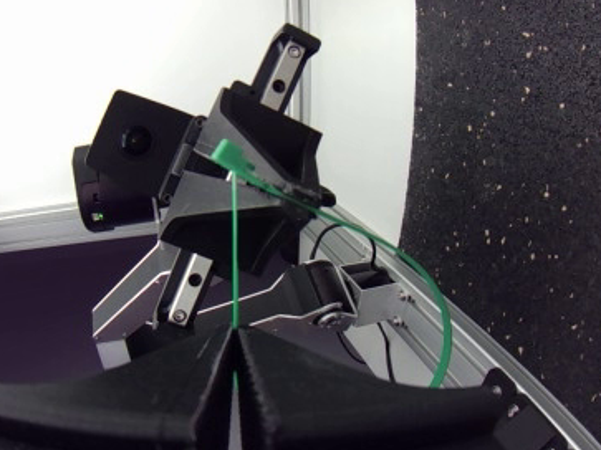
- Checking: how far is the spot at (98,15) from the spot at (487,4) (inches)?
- 25.7 inches
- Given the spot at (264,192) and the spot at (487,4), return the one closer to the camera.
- the spot at (264,192)
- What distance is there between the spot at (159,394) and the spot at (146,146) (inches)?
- 6.0 inches
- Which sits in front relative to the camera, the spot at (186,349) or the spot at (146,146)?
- the spot at (186,349)
